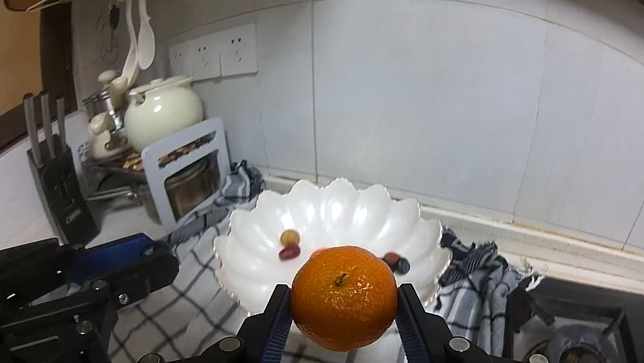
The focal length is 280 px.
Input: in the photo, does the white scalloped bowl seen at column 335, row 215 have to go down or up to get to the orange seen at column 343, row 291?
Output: down
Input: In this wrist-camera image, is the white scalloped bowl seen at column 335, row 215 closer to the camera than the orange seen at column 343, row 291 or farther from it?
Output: farther
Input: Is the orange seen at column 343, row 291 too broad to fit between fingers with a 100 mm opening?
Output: no
